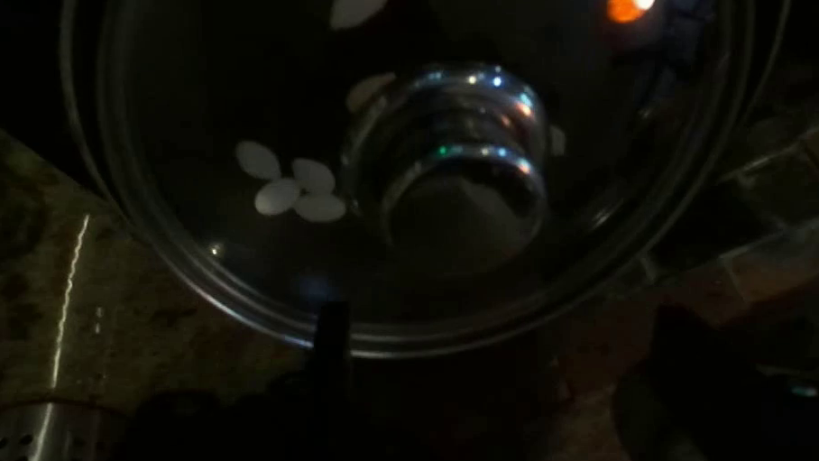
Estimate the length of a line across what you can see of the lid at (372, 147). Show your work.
Actual span ~ 19.7 cm
Edges: (104, 147), (715, 147)
Apparent span = 715 - 104 = 611 px
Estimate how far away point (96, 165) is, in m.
0.186
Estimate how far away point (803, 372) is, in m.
0.304
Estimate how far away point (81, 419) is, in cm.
45.6
